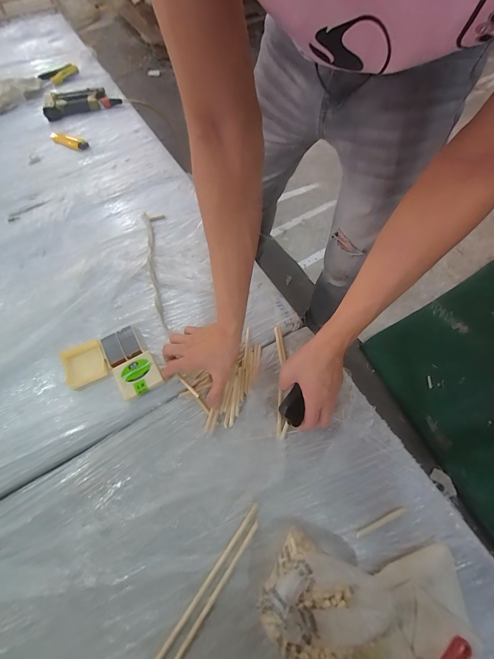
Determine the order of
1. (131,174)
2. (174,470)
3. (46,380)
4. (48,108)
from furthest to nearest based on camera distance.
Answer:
(48,108)
(131,174)
(46,380)
(174,470)

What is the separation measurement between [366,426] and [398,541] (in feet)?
0.522

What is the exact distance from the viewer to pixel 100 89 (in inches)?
41.24

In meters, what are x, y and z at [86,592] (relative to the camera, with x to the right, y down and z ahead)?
(-0.221, 0.361, 0.411)

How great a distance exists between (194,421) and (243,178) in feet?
1.251

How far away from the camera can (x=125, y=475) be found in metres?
0.476

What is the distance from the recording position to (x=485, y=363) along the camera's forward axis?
3.518ft

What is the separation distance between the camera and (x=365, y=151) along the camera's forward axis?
48.3 cm

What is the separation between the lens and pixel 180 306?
62.5 centimetres

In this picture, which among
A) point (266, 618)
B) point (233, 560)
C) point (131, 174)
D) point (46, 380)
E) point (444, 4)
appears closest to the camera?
point (444, 4)

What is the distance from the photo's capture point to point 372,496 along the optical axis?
17.93 inches

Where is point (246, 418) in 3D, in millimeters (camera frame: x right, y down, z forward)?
(-1, 145, 492)

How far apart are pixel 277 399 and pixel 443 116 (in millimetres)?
484

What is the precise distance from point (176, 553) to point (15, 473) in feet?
0.972

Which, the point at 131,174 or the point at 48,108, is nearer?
the point at 131,174

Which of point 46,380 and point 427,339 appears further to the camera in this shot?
point 427,339

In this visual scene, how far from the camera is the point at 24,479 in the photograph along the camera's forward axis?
488mm

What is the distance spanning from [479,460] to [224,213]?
43.30 inches

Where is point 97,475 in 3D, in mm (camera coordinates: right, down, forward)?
(-239, 235, 481)

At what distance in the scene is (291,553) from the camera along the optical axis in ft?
1.334

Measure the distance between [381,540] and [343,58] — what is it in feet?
1.890

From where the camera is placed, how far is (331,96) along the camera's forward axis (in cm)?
45.7

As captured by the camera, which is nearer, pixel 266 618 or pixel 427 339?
pixel 266 618
